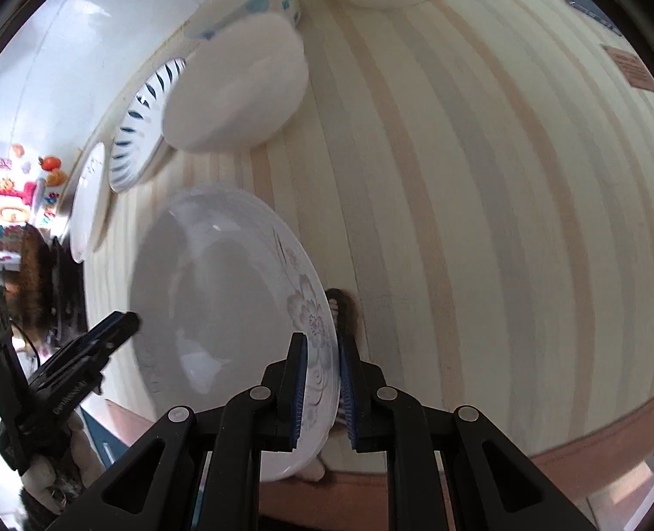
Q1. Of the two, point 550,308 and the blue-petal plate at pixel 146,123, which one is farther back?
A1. the blue-petal plate at pixel 146,123

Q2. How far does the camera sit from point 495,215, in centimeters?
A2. Roughly 11.2cm.

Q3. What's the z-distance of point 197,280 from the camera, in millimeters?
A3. The camera is 164mm from point 197,280.

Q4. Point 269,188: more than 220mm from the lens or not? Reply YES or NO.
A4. NO

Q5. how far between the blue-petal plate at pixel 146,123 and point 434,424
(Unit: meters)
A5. Straight line: 0.395m.

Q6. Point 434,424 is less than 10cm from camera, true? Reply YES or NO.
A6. YES

